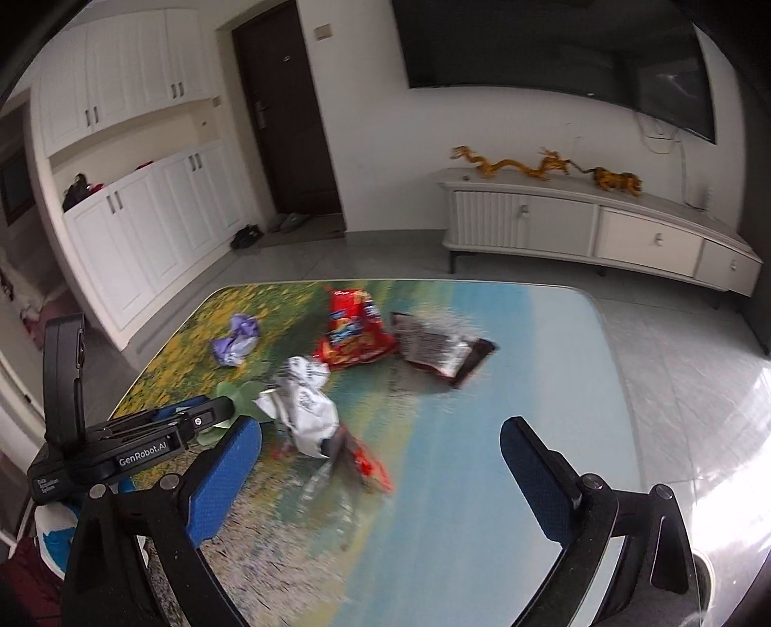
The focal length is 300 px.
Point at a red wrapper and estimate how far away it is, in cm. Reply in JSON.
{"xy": [357, 336], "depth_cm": 28.1}
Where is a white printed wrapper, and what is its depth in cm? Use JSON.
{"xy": [298, 403], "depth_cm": 17.7}
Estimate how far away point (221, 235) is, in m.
2.023
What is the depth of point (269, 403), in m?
0.181
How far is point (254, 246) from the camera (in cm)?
211.8
